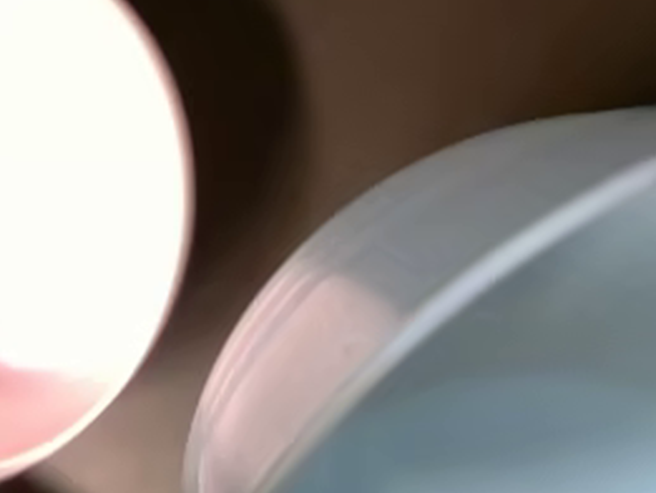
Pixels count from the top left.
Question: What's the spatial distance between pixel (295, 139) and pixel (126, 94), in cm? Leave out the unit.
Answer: 4

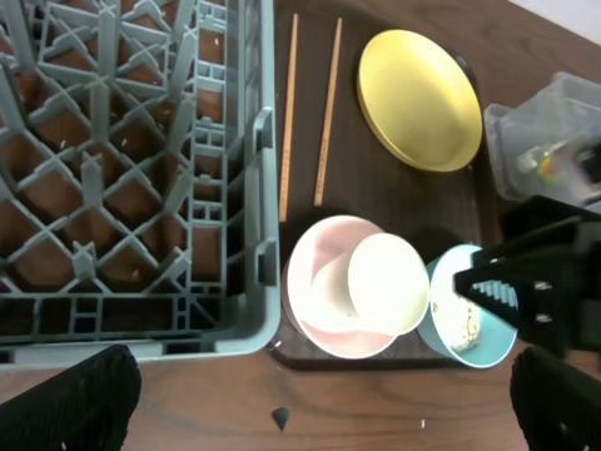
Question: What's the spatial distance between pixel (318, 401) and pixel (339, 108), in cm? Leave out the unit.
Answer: 30

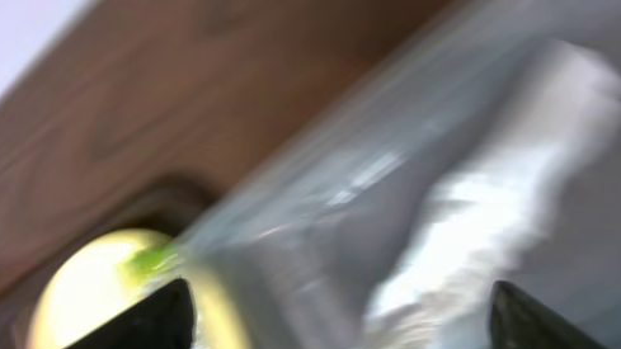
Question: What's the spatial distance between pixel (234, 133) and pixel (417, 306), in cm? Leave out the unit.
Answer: 16

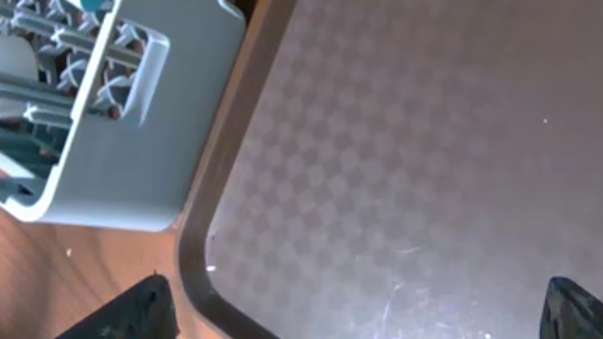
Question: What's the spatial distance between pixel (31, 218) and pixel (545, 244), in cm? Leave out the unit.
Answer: 29

